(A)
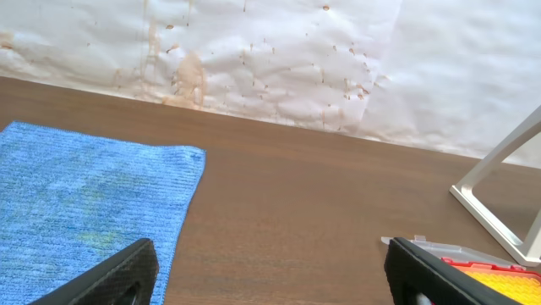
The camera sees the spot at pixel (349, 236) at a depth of 14 in.
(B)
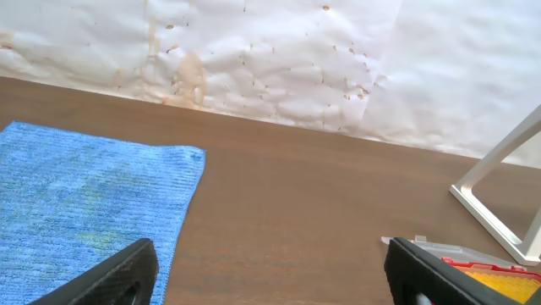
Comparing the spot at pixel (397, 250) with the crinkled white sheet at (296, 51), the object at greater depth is the crinkled white sheet at (296, 51).
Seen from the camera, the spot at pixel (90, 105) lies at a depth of 21 in.
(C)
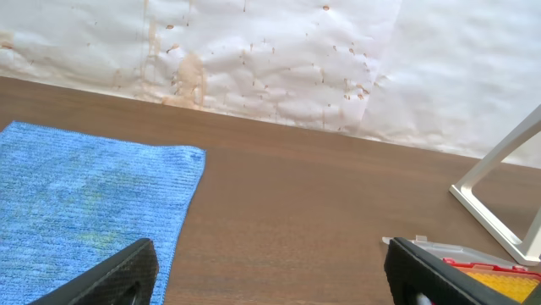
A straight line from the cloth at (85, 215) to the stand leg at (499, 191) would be 28 in long.
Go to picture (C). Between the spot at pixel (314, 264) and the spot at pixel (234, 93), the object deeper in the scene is the spot at pixel (234, 93).
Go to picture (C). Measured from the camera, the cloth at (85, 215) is 12 in away.
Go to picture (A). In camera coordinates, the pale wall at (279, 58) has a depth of 22 in.
